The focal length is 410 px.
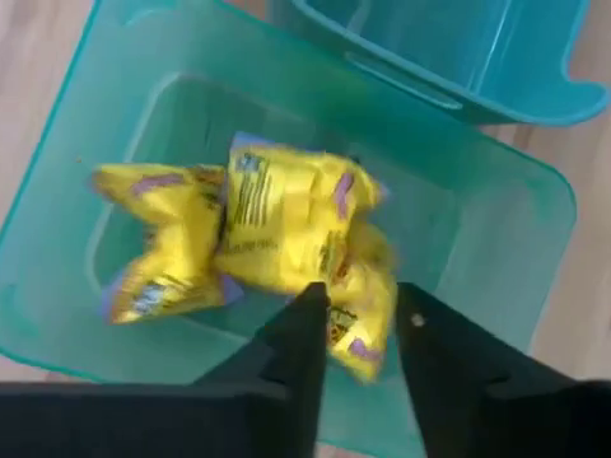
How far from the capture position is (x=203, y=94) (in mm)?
194

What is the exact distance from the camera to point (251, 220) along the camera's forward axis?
134mm

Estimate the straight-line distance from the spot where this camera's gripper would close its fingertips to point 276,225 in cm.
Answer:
3.9

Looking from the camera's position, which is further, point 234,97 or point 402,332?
point 234,97

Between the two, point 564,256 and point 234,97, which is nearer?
point 234,97

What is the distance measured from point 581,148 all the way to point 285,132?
173 mm

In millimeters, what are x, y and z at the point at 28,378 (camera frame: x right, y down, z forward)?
(-123, 66, 188)

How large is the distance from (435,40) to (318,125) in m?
0.08

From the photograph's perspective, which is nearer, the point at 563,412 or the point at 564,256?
the point at 563,412

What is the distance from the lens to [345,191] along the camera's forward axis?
13.2 cm

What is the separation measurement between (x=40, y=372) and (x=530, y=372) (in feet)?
0.67

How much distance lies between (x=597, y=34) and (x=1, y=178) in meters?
0.32

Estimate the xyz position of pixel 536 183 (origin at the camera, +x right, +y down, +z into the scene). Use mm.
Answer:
(101, -20, 175)

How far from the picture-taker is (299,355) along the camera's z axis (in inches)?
2.63

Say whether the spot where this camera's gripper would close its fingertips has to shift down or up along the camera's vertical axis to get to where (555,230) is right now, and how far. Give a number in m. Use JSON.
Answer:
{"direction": "up", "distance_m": 0.019}

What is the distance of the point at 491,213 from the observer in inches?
8.74

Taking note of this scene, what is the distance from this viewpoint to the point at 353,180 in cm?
13.5

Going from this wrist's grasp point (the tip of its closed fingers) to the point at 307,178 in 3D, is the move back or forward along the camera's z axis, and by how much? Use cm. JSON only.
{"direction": "forward", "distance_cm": 1.9}

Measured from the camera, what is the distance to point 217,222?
14.7 centimetres

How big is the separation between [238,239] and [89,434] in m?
0.10

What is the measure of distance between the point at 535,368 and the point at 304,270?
0.252ft

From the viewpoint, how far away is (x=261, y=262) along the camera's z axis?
13.4cm

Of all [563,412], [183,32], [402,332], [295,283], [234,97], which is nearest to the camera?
[563,412]

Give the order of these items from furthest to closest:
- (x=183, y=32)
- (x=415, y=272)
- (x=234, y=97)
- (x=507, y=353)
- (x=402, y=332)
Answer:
(x=415, y=272)
(x=234, y=97)
(x=183, y=32)
(x=402, y=332)
(x=507, y=353)

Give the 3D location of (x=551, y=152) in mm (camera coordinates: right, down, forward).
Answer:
(141, -44, 228)

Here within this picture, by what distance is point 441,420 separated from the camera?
0.242ft

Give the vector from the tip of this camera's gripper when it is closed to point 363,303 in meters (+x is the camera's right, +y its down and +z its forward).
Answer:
(0.002, 0.004, 0.024)
